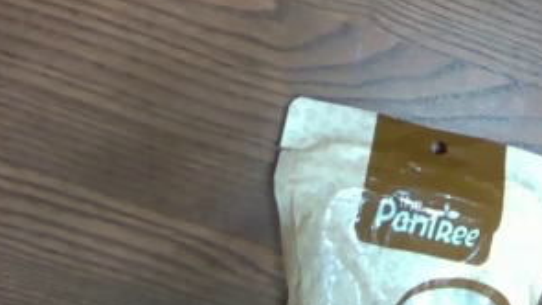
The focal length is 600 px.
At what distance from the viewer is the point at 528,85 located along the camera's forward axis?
0.980ft

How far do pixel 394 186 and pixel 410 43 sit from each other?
79 mm

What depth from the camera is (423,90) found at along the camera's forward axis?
11.88 inches

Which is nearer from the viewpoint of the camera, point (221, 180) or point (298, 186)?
point (298, 186)

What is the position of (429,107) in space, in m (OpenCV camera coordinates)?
(0.082, -0.023, 0.301)

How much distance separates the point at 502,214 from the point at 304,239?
0.318 ft

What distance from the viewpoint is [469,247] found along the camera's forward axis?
27.6 cm

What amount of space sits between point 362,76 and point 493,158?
0.257ft

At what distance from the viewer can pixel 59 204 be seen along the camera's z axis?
1.021 feet

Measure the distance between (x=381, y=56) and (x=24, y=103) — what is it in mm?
178

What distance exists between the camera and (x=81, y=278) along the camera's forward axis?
31.0 centimetres

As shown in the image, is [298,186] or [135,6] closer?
[298,186]

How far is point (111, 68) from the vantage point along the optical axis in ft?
1.021

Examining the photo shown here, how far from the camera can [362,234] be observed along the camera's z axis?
0.274 meters

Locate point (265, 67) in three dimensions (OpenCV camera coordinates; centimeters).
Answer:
(-0.2, -4.3, 30.7)

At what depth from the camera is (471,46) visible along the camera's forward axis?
30.1cm

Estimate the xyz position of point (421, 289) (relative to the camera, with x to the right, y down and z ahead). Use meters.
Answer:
(0.071, 0.065, 0.275)

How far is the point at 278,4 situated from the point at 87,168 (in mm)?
125

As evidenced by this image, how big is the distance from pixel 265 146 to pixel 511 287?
0.141 metres

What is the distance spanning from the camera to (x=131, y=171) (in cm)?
30.9

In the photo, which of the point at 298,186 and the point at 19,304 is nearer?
the point at 298,186
